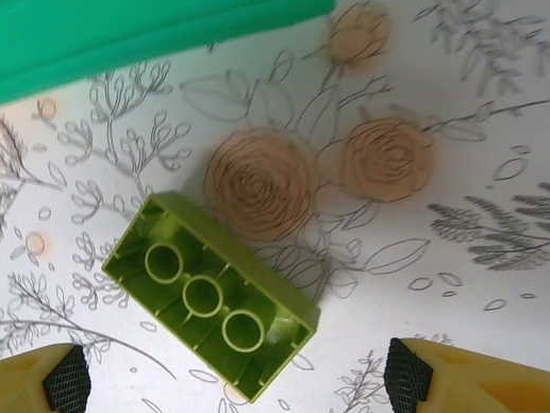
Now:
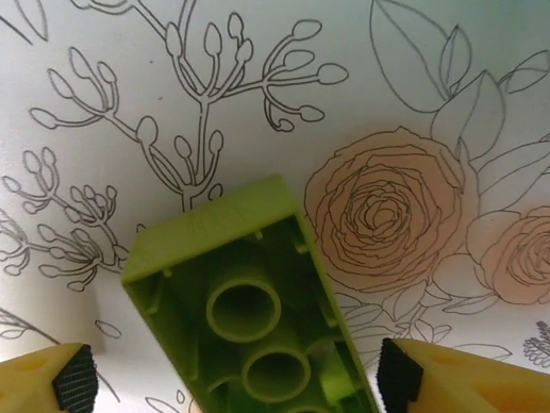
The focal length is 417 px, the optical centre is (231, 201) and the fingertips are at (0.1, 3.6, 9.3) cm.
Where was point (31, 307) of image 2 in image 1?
[106, 326]
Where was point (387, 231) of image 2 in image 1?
[265, 193]
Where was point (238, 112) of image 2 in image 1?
[151, 172]
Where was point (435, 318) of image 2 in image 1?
[342, 238]
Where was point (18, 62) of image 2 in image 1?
[60, 199]
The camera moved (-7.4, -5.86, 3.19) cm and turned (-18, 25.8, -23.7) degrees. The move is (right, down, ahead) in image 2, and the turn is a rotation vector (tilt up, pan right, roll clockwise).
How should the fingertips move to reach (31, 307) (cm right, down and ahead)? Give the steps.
In image 1: (106, 326)
Lens distortion: small
With the camera's turn undone = (106, 326) rotated by (18, -25.8, 23.7) degrees = (-165, 86)
Disparity in y = 86 − 307 = -221 px
Pixels from centre = 86 − 201 = -115 px
Depth = (focal length × move down − pixels from centre × move ahead) / disparity = (417 × (-5.86) − (-115) × 3.19) / (-221) = (-2443.62 − (-366.85)) / (-221) = -2076.77 / (-221) = 9.4 cm
Right of the camera = (x − centre x) × depth / focal length = (31 − 231) × 9.4 / 417 = -4.5 cm
Down from the camera = (y − centre y) × depth / focal length = (307 − 201) × 9.4 / 417 = 2.4 cm
Offset = (right, down, depth) − fingertips = (-4.5, 2.4, 9.4) − (0.1, 3.6, 9.3) = (-4.6, -1.2, 0.1) cm
Would closing now pinch that exact spot? maybe
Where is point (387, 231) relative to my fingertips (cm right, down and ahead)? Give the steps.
In image 1: (265, 193)
Lens distortion: small
With the camera's turn undone = (265, 193) rotated by (18, -25.8, 23.7) degrees = (101, 27)
Disparity in x = 101 − 387 = -286 px
Pixels from centre = 101 − 231 = -130 px
Depth = (focal length × move right − pixels from centre × move ahead) / disparity = (417 × (-7.4) − (-130) × 3.19) / (-286) = (-3085.8 − (-414.7)) / (-286) = -2671.1 / (-286) = 9.3 cm
Right of the camera = (x − centre x) × depth / focal length = (387 − 231) × 9.3 / 417 = 3.5 cm
Down from the camera = (y − centre y) × depth / focal length = (231 − 201) × 9.3 / 417 = 0.7 cm
Offset = (right, down, depth) − fingertips = (3.5, 0.7, 9.3) − (0.1, 3.6, 9.3) = (3.4, -2.9, 0.0) cm
Would closing now pinch that exact spot? no
